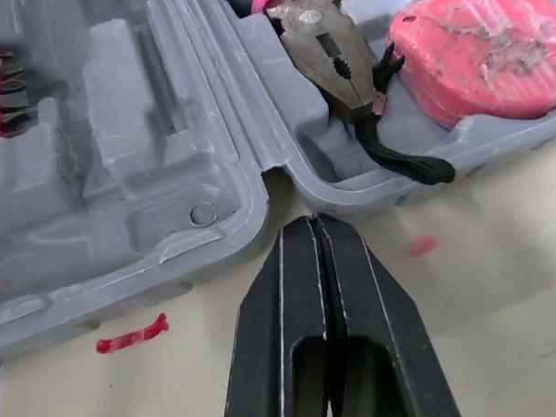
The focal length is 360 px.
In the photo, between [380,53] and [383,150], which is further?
[380,53]

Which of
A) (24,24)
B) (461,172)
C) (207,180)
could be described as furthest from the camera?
(24,24)

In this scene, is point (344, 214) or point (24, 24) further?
point (24, 24)

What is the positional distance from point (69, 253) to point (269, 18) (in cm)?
10.3

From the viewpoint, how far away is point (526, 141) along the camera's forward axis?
0.319 feet

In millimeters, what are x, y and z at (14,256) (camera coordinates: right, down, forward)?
(-80, 15, 111)

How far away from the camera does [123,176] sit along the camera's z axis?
0.113m

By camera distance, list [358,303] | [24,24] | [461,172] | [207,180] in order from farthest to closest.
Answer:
[24,24] > [207,180] > [461,172] > [358,303]

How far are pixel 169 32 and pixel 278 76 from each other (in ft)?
0.146

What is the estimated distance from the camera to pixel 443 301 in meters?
0.110

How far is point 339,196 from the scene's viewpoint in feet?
0.311

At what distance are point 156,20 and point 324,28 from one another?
0.200ft

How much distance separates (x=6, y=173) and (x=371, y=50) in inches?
4.99

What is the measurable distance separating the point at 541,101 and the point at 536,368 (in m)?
0.075

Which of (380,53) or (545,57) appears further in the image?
(380,53)

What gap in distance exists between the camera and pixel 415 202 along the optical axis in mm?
113

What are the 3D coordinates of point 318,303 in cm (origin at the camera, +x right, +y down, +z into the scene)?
(0.7, 1.6, 6.3)

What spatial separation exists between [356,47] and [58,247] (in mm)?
114

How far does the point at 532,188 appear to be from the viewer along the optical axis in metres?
0.118

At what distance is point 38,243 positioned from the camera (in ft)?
0.368

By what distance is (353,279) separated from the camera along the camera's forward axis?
67 millimetres

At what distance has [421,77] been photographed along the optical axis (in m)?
0.113

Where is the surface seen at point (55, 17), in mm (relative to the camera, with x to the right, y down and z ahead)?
(-93, -80, 151)
